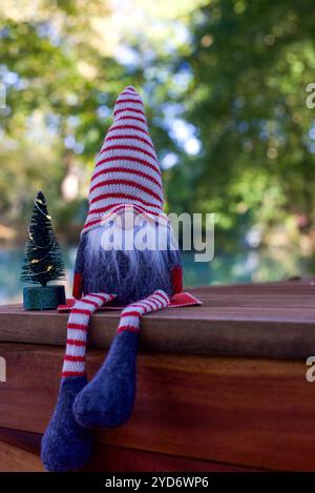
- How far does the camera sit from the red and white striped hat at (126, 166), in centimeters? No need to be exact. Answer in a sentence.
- The z-distance from the camera to the red and white striped hat at (126, 166) is 92 centimeters.
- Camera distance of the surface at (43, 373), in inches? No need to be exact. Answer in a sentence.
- Along the camera's viewing axis, the surface at (43, 373) is 35 inches out.
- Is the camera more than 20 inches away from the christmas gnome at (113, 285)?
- Yes
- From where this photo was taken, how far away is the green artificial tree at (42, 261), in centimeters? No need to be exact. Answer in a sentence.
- The green artificial tree at (42, 261) lies at roughly 92 centimeters from the camera.
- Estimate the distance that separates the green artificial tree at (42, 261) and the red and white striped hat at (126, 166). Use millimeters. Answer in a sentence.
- Measured in 3D, the distance from the green artificial tree at (42, 261) to the red and white striped hat at (126, 166) is 147 millimeters.
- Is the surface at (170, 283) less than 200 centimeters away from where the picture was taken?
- Yes
